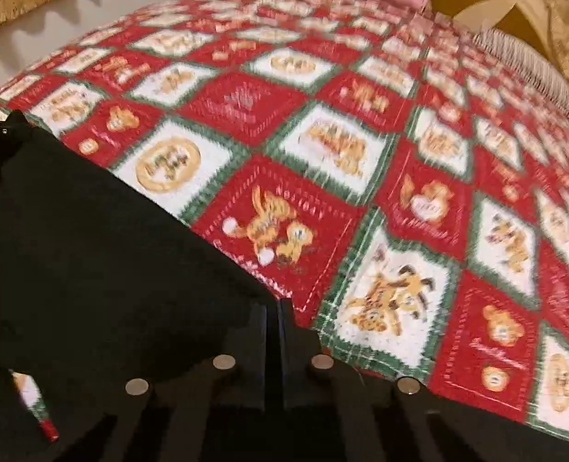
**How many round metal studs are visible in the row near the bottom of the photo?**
Four studs.

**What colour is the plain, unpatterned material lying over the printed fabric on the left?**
The plain material is black.

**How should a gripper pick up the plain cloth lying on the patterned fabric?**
Pinch an edge and lift gently.

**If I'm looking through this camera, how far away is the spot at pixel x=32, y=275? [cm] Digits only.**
12.3

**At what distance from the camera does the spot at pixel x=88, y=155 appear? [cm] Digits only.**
19.0

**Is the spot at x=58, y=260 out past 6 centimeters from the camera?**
Yes

